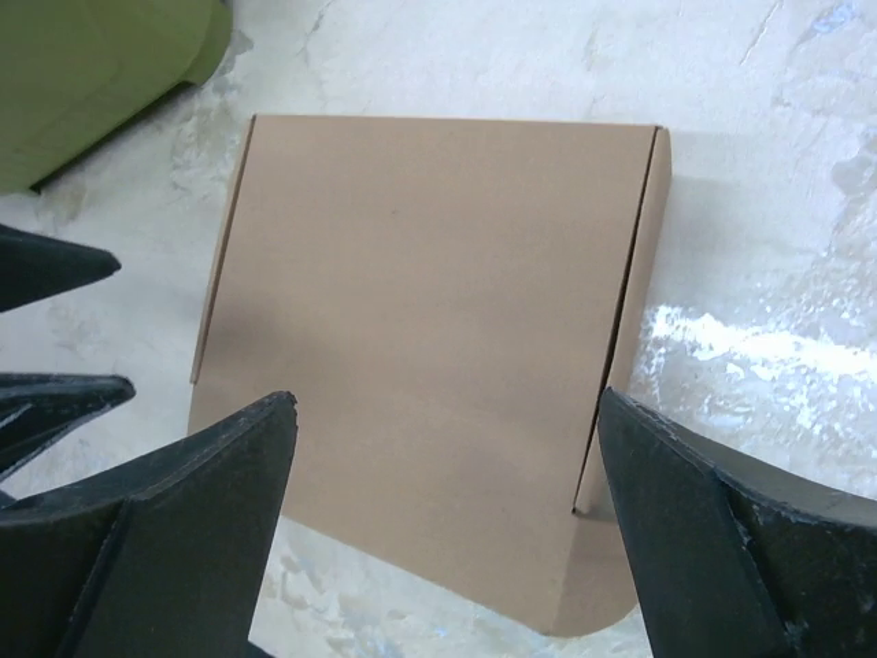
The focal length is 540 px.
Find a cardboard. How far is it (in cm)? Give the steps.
Position in the image: (436, 277)
Edge pixels: (406, 568), (444, 119)
Size in pixels = √((444 - 406)² + (568 - 119)²) = 451 px
Real size ≈ 23.7 cm
Distance = focal length × real size / size in pixels = 540 × 23.7 / 451 = 28.4 cm
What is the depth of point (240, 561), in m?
0.11
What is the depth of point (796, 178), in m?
0.27
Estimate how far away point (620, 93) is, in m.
0.31
